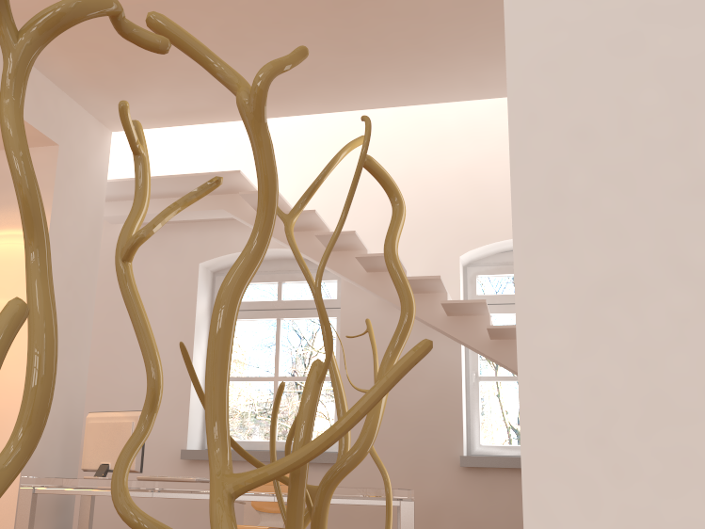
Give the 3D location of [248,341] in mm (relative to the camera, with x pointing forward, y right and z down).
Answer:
(9326, -1163, 860)

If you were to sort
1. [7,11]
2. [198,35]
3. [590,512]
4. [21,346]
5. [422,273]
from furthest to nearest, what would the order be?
[422,273], [21,346], [198,35], [7,11], [590,512]

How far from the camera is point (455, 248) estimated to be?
22.7 feet

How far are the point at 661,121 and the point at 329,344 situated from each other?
0.97ft

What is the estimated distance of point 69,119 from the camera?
5.86 metres

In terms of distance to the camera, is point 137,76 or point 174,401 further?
point 174,401

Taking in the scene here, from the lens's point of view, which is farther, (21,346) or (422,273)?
(422,273)

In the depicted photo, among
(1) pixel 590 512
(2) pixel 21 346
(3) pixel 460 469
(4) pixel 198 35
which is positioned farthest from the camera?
(3) pixel 460 469

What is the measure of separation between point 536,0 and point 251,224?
20.9 ft

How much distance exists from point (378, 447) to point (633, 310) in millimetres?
6526

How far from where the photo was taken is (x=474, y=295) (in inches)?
281

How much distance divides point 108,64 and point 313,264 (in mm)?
2793

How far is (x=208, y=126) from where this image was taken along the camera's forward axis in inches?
304

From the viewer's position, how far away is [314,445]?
50cm

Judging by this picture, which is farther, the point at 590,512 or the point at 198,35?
the point at 198,35

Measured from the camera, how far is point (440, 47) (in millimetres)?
5196

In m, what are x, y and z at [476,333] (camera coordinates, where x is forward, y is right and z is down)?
(6.04, 0.88, 0.49)

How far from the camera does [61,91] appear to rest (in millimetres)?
5774

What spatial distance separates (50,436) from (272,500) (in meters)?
1.80

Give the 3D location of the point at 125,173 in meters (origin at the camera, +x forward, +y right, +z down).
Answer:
(7.78, -2.15, -0.86)

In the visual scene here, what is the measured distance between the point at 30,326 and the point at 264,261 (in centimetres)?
721

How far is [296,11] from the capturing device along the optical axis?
4799 millimetres

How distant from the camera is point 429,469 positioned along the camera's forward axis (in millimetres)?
6523
